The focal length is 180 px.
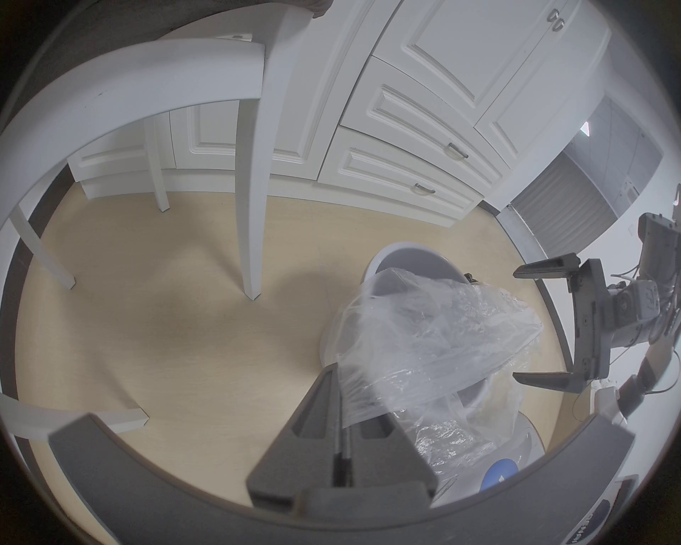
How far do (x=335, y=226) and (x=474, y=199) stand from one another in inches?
28.02

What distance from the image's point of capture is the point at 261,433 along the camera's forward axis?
0.788 ft

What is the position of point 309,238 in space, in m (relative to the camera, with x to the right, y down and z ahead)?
(-0.085, -0.097, 0.506)

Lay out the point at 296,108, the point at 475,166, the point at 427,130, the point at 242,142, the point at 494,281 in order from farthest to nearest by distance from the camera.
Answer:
the point at 494,281 > the point at 475,166 > the point at 427,130 > the point at 296,108 > the point at 242,142

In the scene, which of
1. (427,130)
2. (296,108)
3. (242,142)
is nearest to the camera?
(242,142)

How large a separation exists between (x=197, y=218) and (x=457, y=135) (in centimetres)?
79.3

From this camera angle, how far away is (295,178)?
49.7 centimetres

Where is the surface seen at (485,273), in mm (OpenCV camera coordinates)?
(822, 0, 872)

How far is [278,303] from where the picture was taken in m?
0.379

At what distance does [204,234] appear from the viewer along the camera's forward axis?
38.6 cm

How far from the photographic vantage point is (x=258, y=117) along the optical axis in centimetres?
10.2

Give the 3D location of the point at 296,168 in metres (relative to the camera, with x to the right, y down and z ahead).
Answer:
(-0.122, -0.294, 0.464)

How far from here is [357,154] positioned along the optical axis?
0.465m

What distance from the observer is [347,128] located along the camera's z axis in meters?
0.389

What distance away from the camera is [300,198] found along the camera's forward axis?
0.572 m

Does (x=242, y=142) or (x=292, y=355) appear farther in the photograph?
(x=292, y=355)

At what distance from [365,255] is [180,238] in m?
0.503

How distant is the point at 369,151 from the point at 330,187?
166mm

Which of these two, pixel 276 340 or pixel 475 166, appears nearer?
pixel 276 340

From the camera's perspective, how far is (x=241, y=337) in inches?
12.34

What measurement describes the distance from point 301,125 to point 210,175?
0.279 meters

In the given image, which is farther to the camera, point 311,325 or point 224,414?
point 311,325

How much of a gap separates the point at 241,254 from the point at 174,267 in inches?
9.08
